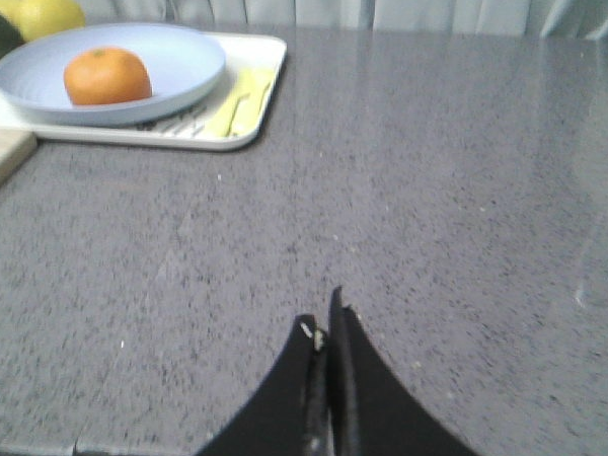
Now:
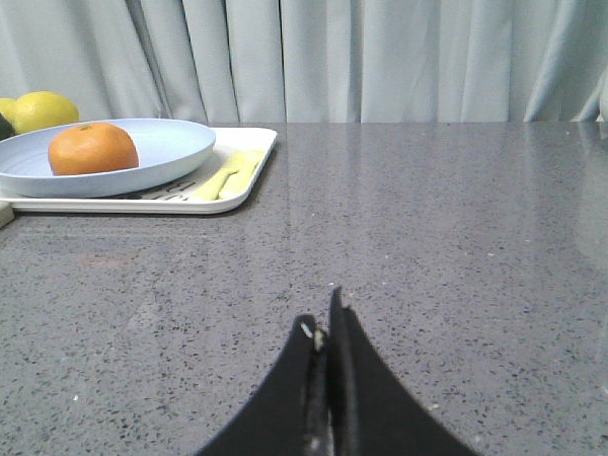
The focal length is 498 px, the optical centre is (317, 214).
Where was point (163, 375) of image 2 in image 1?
[192, 325]
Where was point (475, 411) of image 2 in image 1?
[450, 370]
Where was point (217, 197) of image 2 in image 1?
[229, 131]
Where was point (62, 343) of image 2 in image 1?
[103, 289]
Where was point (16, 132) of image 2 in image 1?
[24, 38]
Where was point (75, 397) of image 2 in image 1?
[121, 344]
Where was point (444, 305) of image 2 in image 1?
[434, 264]
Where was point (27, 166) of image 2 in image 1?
[41, 82]
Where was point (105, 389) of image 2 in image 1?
[145, 337]
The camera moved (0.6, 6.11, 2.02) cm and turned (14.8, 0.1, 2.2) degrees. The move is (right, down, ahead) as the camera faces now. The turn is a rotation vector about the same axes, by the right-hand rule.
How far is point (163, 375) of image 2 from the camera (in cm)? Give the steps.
In image 1: (192, 325)
Lens distortion: small
Without the rotation = (192, 325) rotated by (-14.8, -0.1, -2.2) degrees = (186, 477)
Parallax in y = 477 - 375 = 102 px
Pixels from centre = 477 - 214 = 263 px
Depth = (focal length × move down - pixels from centre × move ahead) / parallax = (498 × 6.11 - 263 × 2.02) / 102 = (3042.78 - 531.26) / 102 = 2511.52 / 102 = 24.6 cm
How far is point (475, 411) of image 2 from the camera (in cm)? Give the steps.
In image 1: (450, 370)
Lens distortion: small
Without the rotation = (450, 370) rotated by (-14.8, -0.1, -2.2) degrees = (475, 521)
Parallax in y = 521 - 411 = 110 px
Pixels from centre = 521 - 214 = 307 px
Depth = (focal length × move down - pixels from centre × move ahead) / parallax = (498 × 6.11 - 307 × 2.02) / 110 = (3042.78 - 620.14) / 110 = 2422.64 / 110 = 22.0 cm
